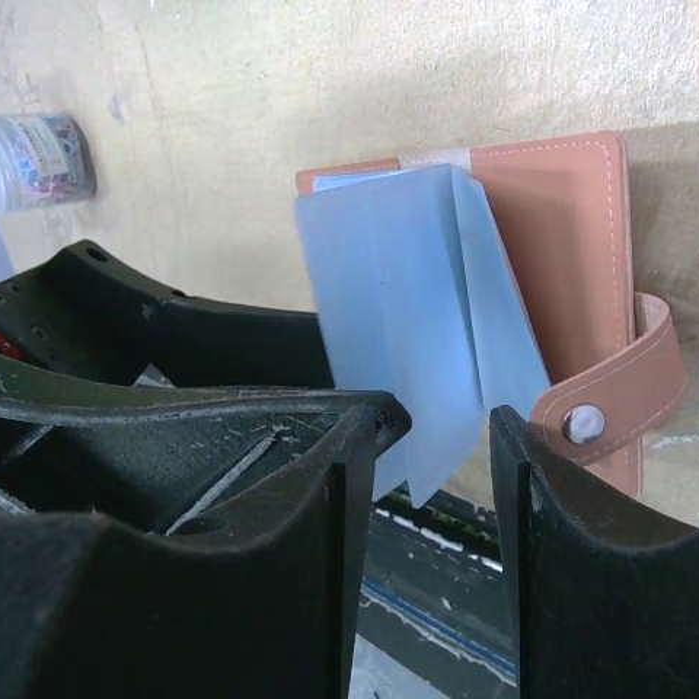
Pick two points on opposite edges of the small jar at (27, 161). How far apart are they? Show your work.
Actual size ≈ 5.6 cm
Endpoints: (22, 115), (33, 207)
Apparent size = sqrt((33 - 22)^2 + (207 - 115)^2) = 93 px
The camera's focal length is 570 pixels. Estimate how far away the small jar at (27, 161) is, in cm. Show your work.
Distance = focal length * actual size / apparent size = 570 * 5.6 / 93 = 34.3 cm
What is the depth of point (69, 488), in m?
0.140
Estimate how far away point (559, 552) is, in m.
0.069
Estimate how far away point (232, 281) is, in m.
0.320
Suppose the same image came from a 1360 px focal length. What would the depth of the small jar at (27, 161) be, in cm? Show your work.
Distance = focal length * actual size / apparent size = 1360 * 5.6 / 93 = 81.9 cm
